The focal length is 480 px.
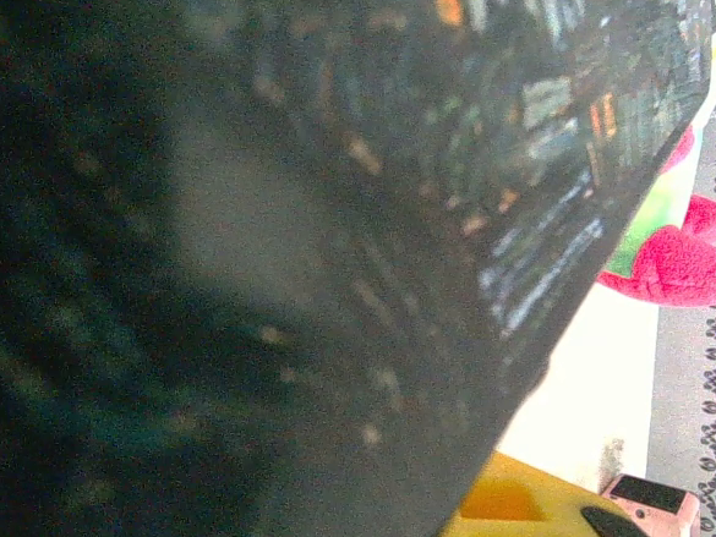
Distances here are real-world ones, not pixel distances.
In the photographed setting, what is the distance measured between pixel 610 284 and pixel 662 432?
0.396m

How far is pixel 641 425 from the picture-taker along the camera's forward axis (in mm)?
466

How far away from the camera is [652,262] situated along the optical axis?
235 mm

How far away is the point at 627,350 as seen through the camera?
1.370 feet

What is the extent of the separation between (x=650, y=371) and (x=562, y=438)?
260 mm

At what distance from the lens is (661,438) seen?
1.790 feet

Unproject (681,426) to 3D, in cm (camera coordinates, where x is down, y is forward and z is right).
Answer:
(17.6, 53.9, 35.9)

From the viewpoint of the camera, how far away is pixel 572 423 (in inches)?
12.25

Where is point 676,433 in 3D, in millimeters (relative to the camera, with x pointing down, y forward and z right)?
(184, 539, 354)

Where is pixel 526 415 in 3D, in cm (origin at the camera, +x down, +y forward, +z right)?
(7.7, 25.5, 8.9)

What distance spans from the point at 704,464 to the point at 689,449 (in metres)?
0.018

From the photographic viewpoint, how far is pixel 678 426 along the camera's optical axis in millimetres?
540

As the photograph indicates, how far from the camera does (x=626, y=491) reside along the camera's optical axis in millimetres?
358

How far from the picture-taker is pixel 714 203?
0.285 meters

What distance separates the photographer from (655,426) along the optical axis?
0.552 metres

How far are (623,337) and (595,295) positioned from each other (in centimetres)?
9.4
